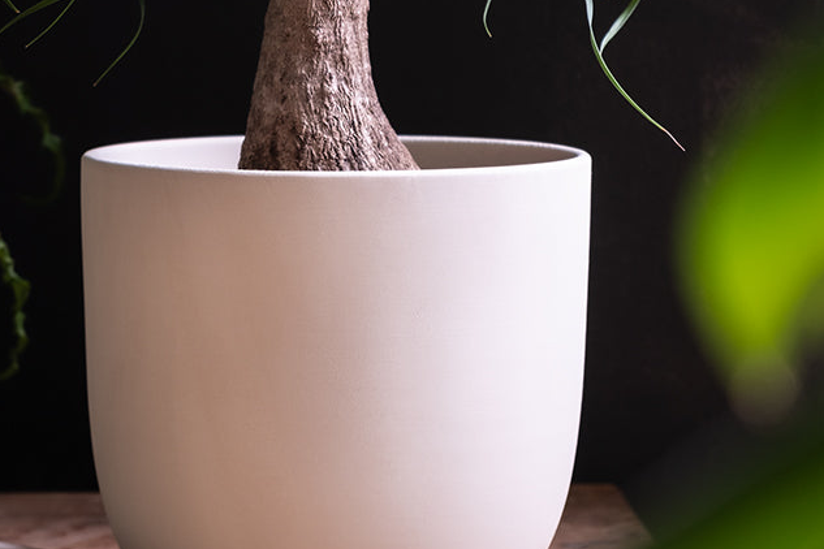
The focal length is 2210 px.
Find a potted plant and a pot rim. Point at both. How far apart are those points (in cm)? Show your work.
Potted plant: pixel (336, 233), depth ≈ 72.3 cm
Pot rim: pixel (414, 143), depth ≈ 86.9 cm
Offset across the image ≈ 3.8 cm
Depth offset = 86.9 − 72.3 = 14.6 cm
Total distance = √(offset across the image² + depth offset²) = √(3.8² + 14.6²) = 15.1 cm
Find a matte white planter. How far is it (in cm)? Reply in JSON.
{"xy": [336, 388], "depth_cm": 72.7}
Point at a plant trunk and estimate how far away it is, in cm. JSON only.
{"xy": [326, 8], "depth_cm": 78.6}
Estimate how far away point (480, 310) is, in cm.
73.5
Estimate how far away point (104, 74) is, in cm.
94.5
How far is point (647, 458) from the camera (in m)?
0.994
